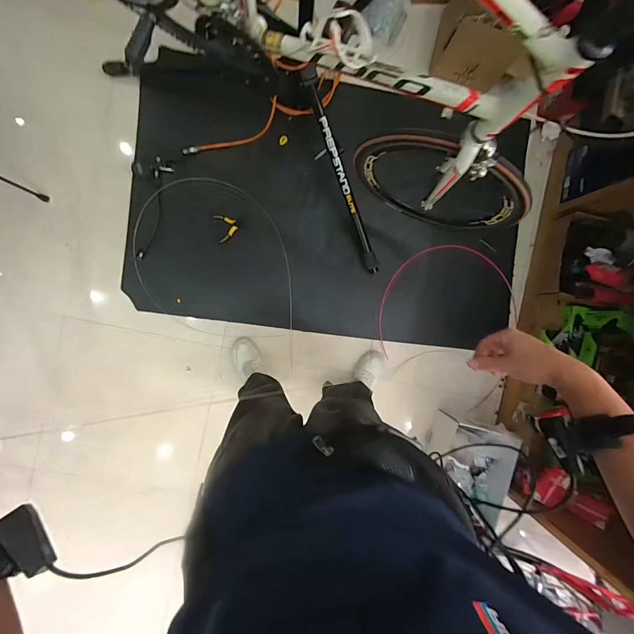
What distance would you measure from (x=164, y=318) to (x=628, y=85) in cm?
181.6

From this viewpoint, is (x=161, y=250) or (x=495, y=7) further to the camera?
(x=161, y=250)

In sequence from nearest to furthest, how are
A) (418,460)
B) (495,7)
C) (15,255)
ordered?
(418,460) → (495,7) → (15,255)

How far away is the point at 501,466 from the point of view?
1.31 metres

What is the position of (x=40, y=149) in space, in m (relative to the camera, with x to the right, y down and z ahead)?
(-1.051, -0.635, 1.244)

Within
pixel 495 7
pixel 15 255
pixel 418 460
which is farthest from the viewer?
pixel 15 255

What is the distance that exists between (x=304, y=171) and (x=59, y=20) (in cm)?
96.4

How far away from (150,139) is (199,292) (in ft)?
2.02

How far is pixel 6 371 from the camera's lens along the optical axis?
4.184ft

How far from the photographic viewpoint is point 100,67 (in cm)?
122.3

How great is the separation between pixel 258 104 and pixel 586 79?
119.0cm

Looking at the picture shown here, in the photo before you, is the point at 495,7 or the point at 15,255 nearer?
the point at 495,7

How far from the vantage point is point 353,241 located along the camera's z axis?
4.435 ft

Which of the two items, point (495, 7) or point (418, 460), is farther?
point (495, 7)

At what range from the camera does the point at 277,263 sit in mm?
1308

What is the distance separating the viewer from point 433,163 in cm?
96.8

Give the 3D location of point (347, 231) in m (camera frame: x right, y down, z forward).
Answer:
(0.125, -0.353, 1.358)

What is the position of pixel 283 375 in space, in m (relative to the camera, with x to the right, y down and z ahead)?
(-0.137, 0.238, 1.341)

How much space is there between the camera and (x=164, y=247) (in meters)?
1.29

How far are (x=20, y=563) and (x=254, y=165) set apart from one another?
1.34m

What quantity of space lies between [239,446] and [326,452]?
216 millimetres

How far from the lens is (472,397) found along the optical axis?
1418mm

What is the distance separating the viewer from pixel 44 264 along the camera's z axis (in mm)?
1263
